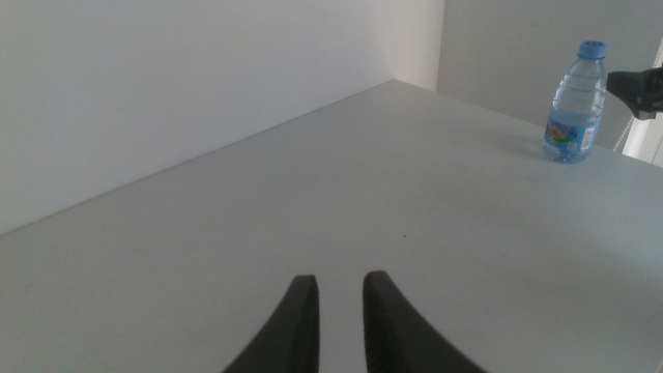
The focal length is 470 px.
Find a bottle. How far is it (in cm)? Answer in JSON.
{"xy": [576, 110], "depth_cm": 61.8}
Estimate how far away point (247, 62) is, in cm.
71.4
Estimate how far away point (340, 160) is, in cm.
70.9
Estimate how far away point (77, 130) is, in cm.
58.9
